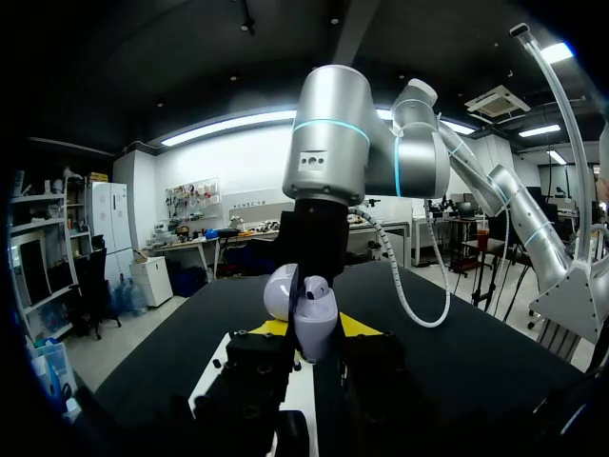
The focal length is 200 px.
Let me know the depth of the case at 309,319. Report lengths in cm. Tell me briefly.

Approximately 10 centimeters.

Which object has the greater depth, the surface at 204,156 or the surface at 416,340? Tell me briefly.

The surface at 204,156 sits farther back.

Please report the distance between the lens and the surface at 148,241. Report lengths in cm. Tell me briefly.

Its depth is about 250 centimeters.

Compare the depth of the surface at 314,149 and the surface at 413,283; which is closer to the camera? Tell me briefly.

That would be the surface at 314,149.

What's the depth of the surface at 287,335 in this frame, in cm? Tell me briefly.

That's 9 centimeters.

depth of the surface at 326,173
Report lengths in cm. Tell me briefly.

Somewhere near 19 centimeters.

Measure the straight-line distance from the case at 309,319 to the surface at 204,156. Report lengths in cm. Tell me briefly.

Around 370 centimeters.

